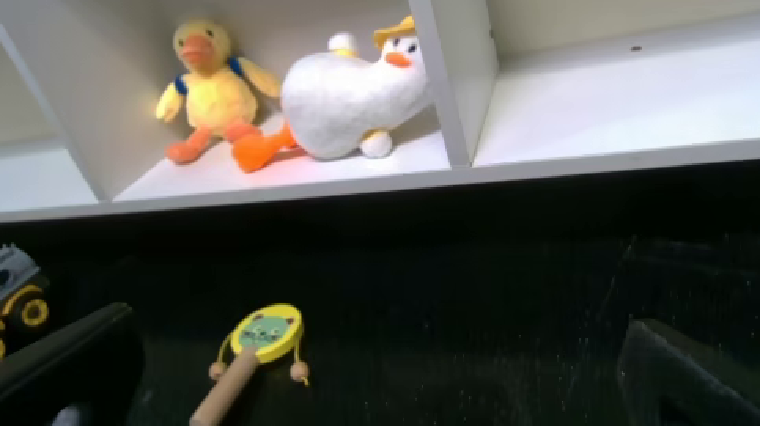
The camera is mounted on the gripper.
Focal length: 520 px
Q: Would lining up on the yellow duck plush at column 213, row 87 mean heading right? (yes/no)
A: no
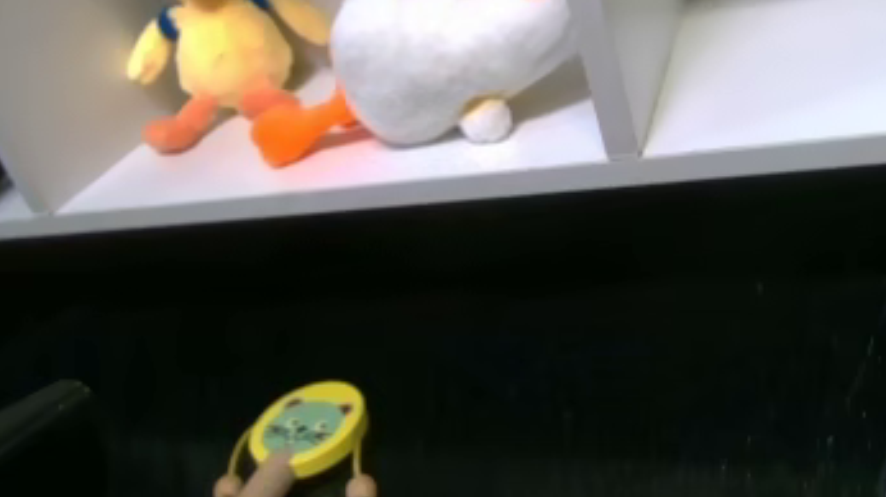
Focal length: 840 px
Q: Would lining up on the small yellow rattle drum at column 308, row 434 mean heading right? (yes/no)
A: no
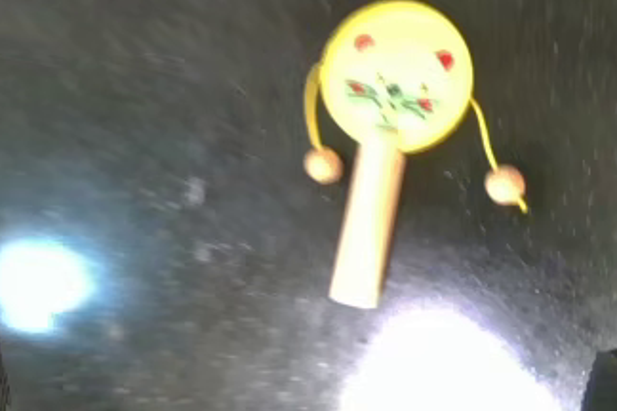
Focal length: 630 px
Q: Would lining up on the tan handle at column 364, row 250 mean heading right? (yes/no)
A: yes
